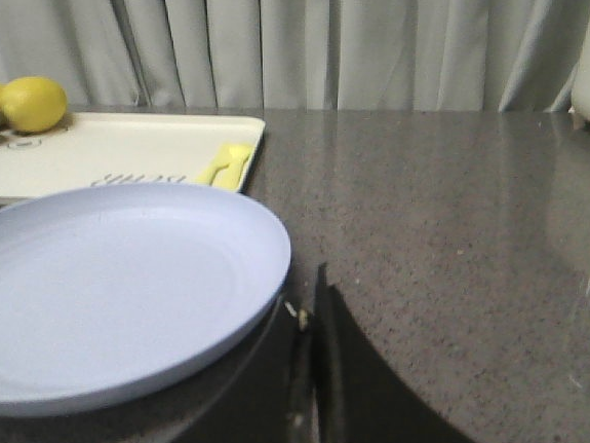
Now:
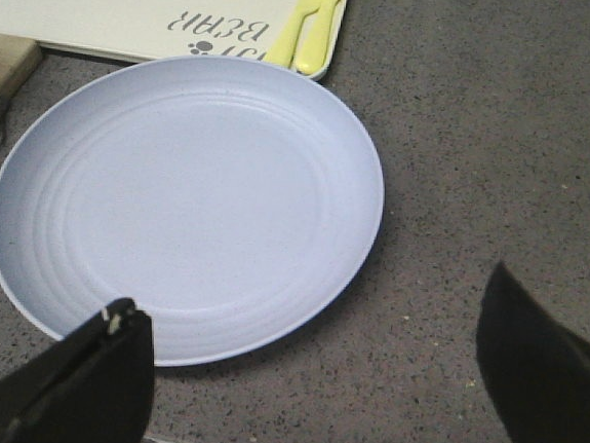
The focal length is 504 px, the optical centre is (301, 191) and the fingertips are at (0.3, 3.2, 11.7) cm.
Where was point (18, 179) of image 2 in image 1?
out of view
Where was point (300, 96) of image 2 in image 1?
[214, 205]
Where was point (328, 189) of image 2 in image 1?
[243, 269]
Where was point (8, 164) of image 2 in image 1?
out of view
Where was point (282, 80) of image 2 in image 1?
[197, 196]
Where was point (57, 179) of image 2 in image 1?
out of view
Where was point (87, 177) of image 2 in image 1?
out of view
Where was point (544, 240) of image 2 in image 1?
[450, 288]
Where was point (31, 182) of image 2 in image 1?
out of view
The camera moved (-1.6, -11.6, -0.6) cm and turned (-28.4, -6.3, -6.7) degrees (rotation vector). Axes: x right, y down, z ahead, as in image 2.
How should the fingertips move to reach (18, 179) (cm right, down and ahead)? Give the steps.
Match in image 1: out of view, so can't triangulate
Estimated depth ≈ 30.3 cm
Right of the camera ≈ -16.8 cm
Down from the camera ≈ -0.7 cm
From the fingertips = (right, down, depth) - fingertips = (-16.8, -0.7, 30.3) - (0.3, 3.2, 11.7) = (-17.1, -3.9, 18.6) cm
If I closed now, would that point be between the fingertips? no
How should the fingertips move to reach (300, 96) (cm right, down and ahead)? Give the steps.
Match in image 1: (214, 205)
Lens distortion: small
Without the rotation = (214, 205) rotated by (28.4, 6.3, 6.7) degrees = (279, -70)
Disparity in y = -70 - 96 = -166 px
Pixels from centre = -70 - 191 = -261 px
Depth = (focal length × move down - pixels from centre × move ahead) / disparity = (504 × (-11.6) - (-261) × (-0.6)) / (-166) = (-5846.4 - 156.6) / (-166) = -6003 / (-166) = 36.2 cm
Right of the camera = (x - centre x) × depth / focal length = (300 - 301) × 36.2 / 504 = -0.1 cm
Down from the camera = (y - centre y) × depth / focal length = (96 - 191) × 36.2 / 504 = -6.8 cm
From the fingertips = (right, down, depth) - fingertips = (-0.1, -6.8, 36.2) - (0.3, 3.2, 11.7) = (-0.4, -10.0, 24.5) cm
If I closed now, would that point be between the fingertips? no
